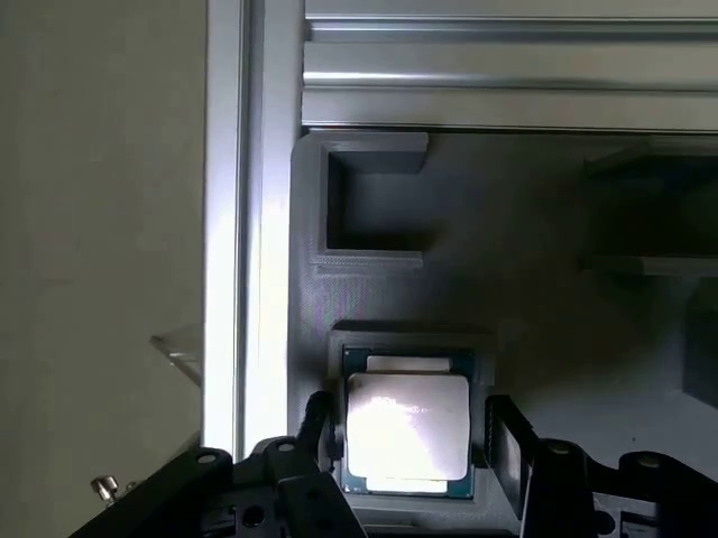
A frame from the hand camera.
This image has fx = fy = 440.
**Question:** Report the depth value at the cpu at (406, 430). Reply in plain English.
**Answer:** The camera is separated from the cpu at (406, 430) by 14.8 cm.

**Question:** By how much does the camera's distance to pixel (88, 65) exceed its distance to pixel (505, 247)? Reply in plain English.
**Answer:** Behind pixel (505, 247), at a greater camera distance, sits pixel (88, 65), by 79.5 cm.

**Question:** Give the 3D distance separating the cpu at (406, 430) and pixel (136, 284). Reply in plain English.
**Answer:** Pixel (136, 284) lies at a distance from the cpu at (406, 430) of about 95.9 cm.

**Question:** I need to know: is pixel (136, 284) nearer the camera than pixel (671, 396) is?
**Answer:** no

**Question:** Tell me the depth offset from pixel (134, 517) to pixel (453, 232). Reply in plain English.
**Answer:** The range offset of pixel (453, 232) beyond pixel (134, 517) is 8.0 cm.

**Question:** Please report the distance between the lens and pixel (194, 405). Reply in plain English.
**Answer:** The depth of pixel (194, 405) is 97.0 cm.

